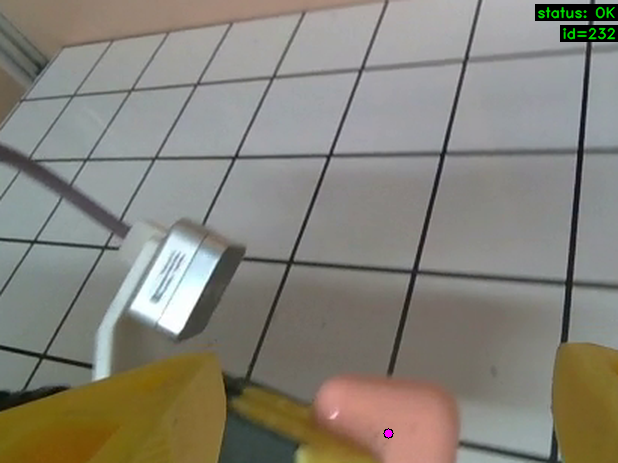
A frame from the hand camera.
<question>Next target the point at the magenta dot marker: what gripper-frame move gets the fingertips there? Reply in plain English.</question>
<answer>The hand-frame displacement from the fingertips to the point at the magenta dot marker is 4 millimetres to the right, 124 millimetres down and 89 millimetres forward.</answer>
